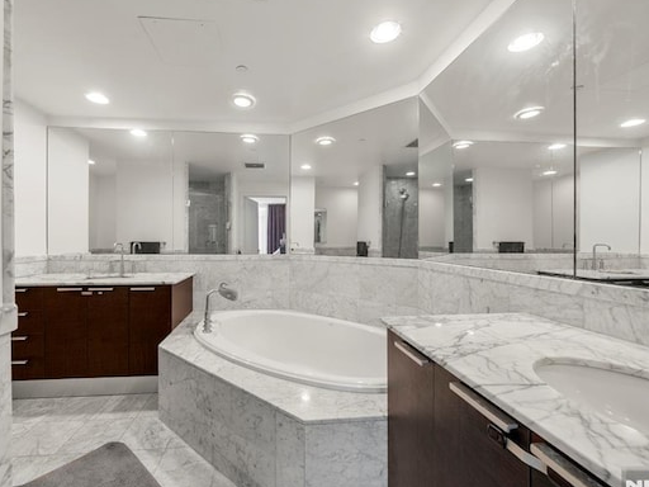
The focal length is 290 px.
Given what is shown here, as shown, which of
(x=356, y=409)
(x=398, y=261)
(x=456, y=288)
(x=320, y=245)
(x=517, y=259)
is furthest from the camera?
(x=320, y=245)

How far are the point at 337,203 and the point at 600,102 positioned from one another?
1.88 metres

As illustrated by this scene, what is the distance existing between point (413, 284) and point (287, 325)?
1189mm

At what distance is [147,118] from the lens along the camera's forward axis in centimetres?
272

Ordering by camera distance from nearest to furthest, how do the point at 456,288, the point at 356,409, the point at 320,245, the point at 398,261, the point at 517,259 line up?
the point at 356,409 → the point at 517,259 → the point at 456,288 → the point at 398,261 → the point at 320,245

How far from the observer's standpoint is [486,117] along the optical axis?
1740 mm

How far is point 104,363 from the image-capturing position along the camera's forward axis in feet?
7.12

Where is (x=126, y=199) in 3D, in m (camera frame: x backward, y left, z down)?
(-2.76, 2.02, -0.44)

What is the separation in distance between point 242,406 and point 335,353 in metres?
1.19

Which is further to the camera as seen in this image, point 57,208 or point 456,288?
point 57,208

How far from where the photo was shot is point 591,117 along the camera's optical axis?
1.23 metres

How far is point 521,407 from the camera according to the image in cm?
64

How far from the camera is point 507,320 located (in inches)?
51.8

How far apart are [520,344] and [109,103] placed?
3.26 metres

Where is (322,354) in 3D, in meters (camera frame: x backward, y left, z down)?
(-2.59, 0.04, 0.96)

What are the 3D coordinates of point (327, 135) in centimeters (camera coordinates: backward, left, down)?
(-279, -1, -104)

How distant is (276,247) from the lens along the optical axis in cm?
300

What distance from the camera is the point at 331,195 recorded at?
2865mm

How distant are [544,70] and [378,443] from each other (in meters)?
1.79

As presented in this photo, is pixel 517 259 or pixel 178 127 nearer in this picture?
pixel 517 259

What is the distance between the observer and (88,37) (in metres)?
1.56

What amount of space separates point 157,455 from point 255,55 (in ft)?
8.26
